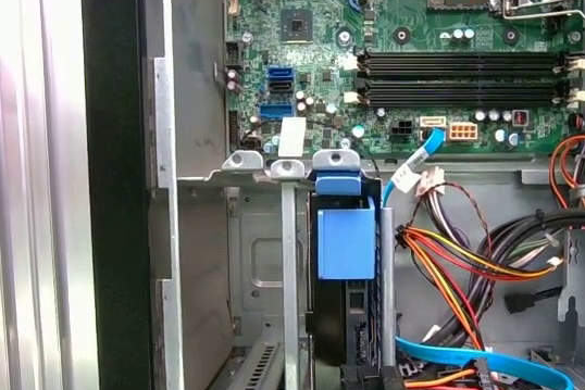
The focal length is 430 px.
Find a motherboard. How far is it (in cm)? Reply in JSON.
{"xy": [383, 48], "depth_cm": 29.3}
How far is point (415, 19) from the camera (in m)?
0.292
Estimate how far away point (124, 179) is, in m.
0.142
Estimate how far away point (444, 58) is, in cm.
28.9
